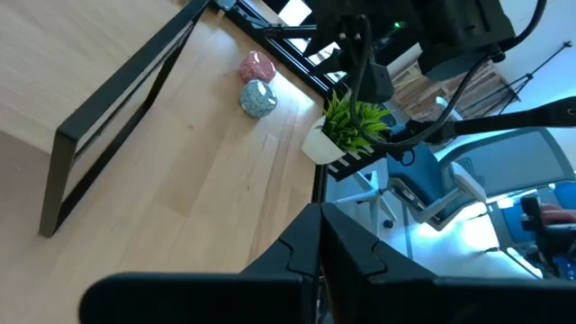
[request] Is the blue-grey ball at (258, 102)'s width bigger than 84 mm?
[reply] No.
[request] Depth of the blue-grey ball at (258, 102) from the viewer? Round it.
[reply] 49 cm.
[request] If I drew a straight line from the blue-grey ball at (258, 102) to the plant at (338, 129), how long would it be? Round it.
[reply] 14 cm.
